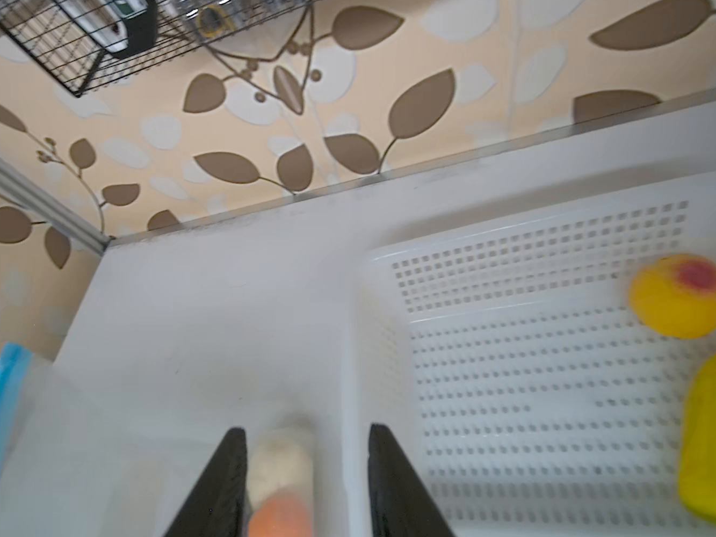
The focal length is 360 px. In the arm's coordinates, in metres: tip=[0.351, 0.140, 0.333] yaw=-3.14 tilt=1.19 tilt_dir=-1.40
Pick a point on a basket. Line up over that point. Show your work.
Basket: pixel (530, 391)
Spot straight below the gripper: (449, 523)
Gap right in the picture ≈ 0.099 m
Gap up in the picture ≈ 0.092 m
Picture right, in the arm's axes = (cos(yaw), sin(yaw)) = (cos(-3.14), sin(-3.14)) = (-1.000, -0.002)
Picture up, in the arm's axes = (-sin(yaw), cos(yaw)) = (0.002, -1.000)
Move = gap right × picture right + gap up × picture up = 0.099 × (-1.000, -0.002) + 0.092 × (0.002, -1.000) = (-0.099, -0.092) m
Target = tip + move = (0.351, 0.140) + (-0.099, -0.092) = (0.252, 0.048) m
Distance to move = √((-0.099)² + (-0.092)²) = 0.135 m
Lined up to begin with (within 0.02 m)? 0.135 ≥ 0.02, so no
